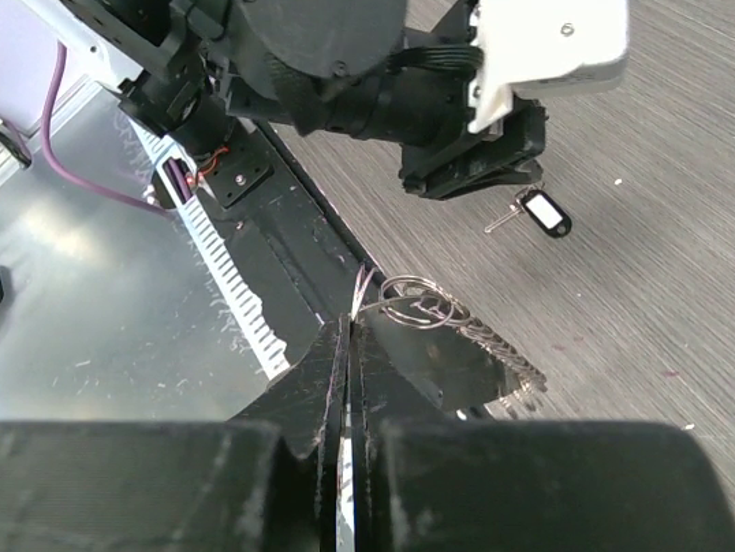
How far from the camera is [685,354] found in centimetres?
35.9

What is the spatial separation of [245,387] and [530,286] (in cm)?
26.4

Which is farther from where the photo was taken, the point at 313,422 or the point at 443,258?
the point at 443,258

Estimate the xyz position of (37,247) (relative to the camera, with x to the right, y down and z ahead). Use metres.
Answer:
(-0.429, -0.036, 0.681)

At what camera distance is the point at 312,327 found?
0.48 m

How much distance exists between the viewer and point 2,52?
0.70m

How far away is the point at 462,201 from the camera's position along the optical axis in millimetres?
464

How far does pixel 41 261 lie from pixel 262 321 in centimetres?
36.3

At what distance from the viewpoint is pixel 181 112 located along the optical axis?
21.05 inches

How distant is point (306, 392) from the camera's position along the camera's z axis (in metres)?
0.09

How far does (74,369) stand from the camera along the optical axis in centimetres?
57.9

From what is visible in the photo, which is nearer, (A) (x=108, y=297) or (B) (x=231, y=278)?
(B) (x=231, y=278)

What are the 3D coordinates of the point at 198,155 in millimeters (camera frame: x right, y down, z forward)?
(-189, -135, 593)

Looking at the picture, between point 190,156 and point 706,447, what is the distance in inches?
21.78

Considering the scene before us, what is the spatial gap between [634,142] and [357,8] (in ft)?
1.08

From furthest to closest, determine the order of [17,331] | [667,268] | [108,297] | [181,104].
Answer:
[17,331] > [108,297] > [181,104] > [667,268]

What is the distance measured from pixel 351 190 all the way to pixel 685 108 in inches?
11.21

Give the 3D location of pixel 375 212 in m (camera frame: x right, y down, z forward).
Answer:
(0.007, -0.059, 0.497)

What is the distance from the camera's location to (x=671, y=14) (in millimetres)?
445

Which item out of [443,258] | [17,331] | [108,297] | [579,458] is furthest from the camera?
[17,331]

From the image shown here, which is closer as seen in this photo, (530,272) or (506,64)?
(506,64)

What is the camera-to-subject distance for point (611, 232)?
40.5cm

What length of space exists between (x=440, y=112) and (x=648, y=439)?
0.24 metres
